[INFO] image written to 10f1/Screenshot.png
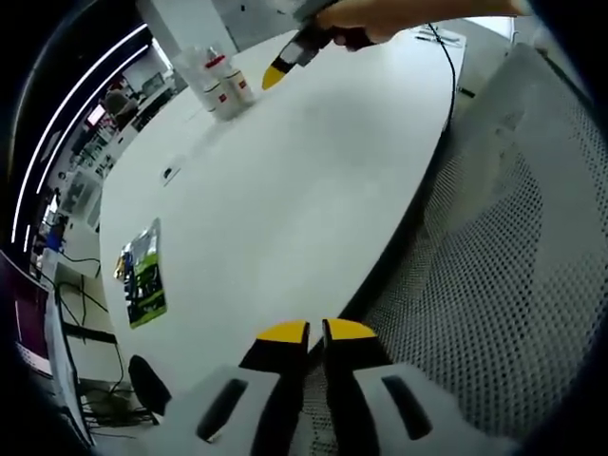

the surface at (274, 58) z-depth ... 506 millimeters
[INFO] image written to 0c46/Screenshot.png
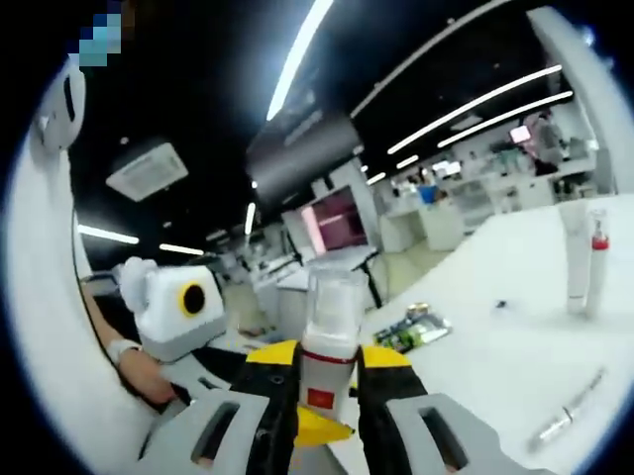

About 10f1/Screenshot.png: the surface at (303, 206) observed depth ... 204 millimeters
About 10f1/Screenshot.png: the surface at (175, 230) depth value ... 244 millimeters
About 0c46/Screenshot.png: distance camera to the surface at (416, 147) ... 4589 millimeters
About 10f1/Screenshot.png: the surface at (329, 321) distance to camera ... 101 millimeters
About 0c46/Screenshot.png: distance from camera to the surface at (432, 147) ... 4391 millimeters
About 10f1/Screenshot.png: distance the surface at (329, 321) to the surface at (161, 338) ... 231 millimeters
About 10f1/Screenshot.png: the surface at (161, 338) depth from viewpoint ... 177 millimeters
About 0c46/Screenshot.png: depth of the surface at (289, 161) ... 727 millimeters
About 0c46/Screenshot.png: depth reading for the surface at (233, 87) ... 1559 millimeters
